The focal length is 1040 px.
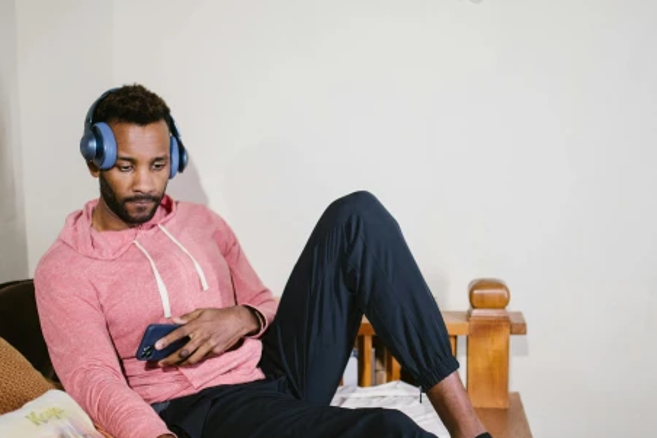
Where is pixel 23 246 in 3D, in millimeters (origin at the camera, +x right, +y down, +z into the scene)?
(-788, 72, 2704)

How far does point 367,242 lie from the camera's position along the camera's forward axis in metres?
2.01

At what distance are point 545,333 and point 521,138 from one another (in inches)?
20.2

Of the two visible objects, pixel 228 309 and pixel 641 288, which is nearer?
pixel 228 309

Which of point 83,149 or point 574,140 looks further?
point 574,140

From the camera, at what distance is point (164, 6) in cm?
264

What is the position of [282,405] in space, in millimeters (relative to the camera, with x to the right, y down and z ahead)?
(-87, 355, 1973)

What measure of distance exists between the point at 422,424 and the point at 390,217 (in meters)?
0.48

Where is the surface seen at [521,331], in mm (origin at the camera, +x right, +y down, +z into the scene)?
(459, 267, 2469)

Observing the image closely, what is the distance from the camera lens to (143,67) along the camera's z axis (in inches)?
105

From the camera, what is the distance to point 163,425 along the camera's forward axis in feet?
5.91

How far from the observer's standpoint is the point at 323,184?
2.69 metres

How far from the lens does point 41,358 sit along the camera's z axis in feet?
6.86

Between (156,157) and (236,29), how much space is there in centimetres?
69

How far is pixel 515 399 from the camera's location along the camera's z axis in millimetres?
2575

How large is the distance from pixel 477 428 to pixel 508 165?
878 mm

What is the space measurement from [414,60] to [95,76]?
805 mm

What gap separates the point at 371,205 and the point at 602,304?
0.92 m

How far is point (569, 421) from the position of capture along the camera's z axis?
2732 mm

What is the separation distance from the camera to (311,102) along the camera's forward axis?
2.66 metres
